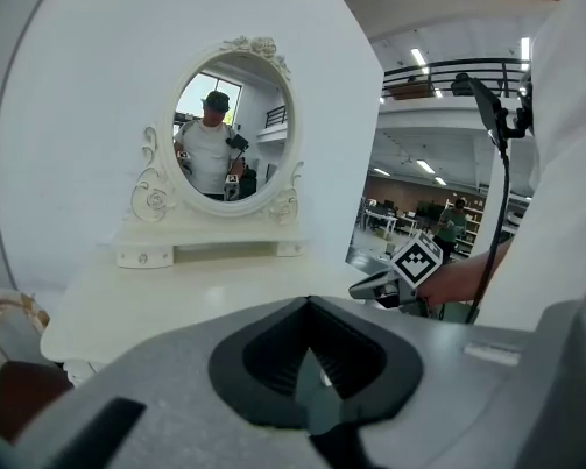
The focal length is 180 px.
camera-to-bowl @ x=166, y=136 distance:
not found
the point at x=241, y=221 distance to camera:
70.6 centimetres
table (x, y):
x=193, y=301
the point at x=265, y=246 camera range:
76.3 centimetres
